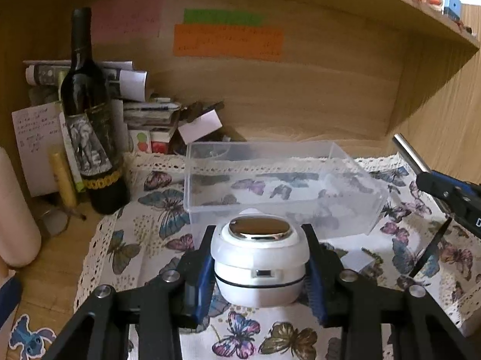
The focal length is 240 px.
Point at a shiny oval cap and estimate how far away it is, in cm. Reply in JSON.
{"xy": [259, 227], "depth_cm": 9.6}
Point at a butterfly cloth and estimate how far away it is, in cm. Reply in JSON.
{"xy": [244, 342], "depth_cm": 17.6}
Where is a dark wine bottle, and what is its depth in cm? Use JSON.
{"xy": [89, 123], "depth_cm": 23.0}
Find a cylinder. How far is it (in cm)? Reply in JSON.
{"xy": [407, 152], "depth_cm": 20.9}
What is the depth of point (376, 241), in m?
0.310
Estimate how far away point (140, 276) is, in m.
0.217
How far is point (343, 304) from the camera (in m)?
0.062
